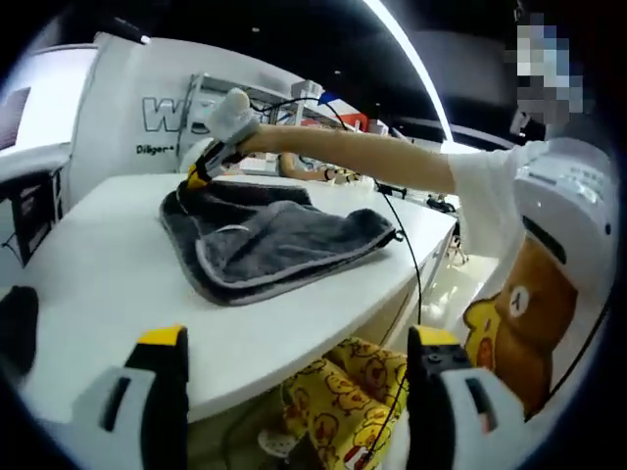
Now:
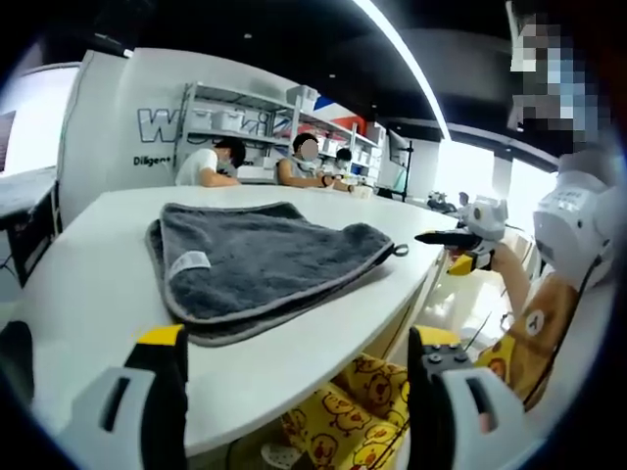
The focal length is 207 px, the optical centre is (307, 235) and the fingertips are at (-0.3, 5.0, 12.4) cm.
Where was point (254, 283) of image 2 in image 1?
[269, 253]
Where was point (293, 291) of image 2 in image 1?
[307, 260]
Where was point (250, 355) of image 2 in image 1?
[270, 316]
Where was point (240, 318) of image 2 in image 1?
[260, 283]
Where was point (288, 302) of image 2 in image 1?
[303, 269]
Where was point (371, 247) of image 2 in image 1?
[375, 230]
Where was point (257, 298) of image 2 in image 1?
[274, 264]
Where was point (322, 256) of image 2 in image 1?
[330, 235]
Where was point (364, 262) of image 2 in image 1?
[369, 243]
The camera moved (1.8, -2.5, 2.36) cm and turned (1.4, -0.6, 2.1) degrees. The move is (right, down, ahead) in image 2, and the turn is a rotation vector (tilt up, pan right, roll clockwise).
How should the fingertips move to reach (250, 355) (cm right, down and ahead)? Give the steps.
Match in image 1: (270, 316)
Lens distortion: too large to triangulate
Depth by eye ≈ 14.3 cm
Right of the camera ≈ -4.7 cm
Down from the camera ≈ 9.8 cm
From the fingertips = (right, down, depth) - fingertips = (-4.7, 9.8, 14.3) - (-0.3, 5.0, 12.4) = (-4.4, 4.8, 1.9) cm
Is that point where the fingertips would close? no
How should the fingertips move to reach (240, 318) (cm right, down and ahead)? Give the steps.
Match in image 1: (260, 283)
Lens distortion: too large to triangulate
Depth by eye ≈ 16.4 cm
Right of the camera ≈ -5.9 cm
Down from the camera ≈ 7.2 cm
From the fingertips = (right, down, depth) - fingertips = (-5.9, 7.2, 16.4) - (-0.3, 5.0, 12.4) = (-5.6, 2.2, 4.0) cm
Is that point where the fingertips would close? no
